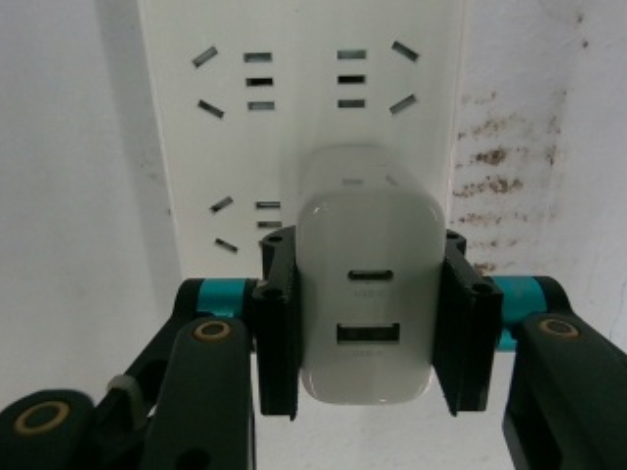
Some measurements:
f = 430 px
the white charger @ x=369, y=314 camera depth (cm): 8.8
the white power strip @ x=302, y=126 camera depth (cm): 12.0
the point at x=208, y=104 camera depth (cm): 11.9
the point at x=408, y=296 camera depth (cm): 8.7
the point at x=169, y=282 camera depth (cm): 17.3
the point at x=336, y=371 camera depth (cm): 9.3
